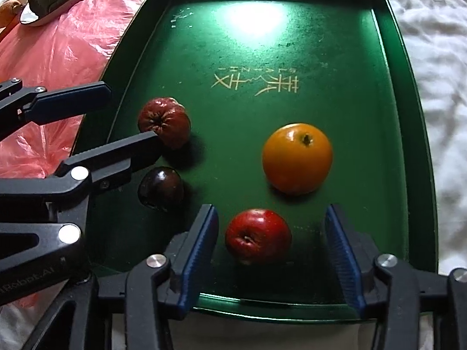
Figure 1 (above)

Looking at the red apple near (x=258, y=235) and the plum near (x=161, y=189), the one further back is the plum.
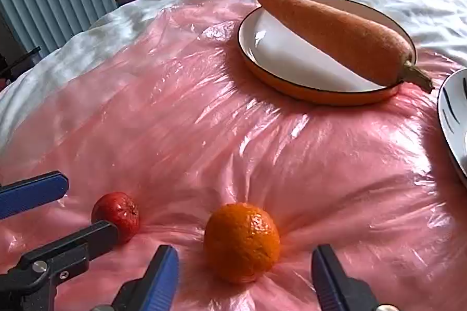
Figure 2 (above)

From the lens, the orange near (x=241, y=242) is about 16.2 cm away.
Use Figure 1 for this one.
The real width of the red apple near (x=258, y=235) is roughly 3.2 cm.
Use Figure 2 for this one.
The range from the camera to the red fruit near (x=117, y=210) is 18.6 cm.
